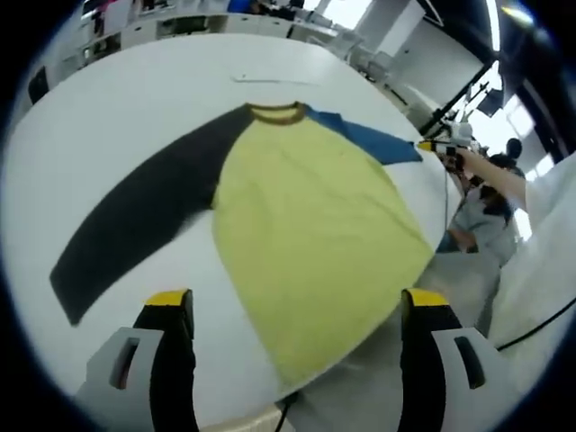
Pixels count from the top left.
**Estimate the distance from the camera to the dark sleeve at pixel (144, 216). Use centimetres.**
18.1

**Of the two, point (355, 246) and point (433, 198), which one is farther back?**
point (433, 198)

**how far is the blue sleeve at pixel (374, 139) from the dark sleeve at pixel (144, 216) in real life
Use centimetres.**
51.7

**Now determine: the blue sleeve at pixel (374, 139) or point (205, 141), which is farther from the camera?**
blue sleeve at pixel (374, 139)

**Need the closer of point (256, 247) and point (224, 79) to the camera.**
point (256, 247)

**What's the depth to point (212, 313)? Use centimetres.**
16.9

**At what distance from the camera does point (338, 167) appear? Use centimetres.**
33.5

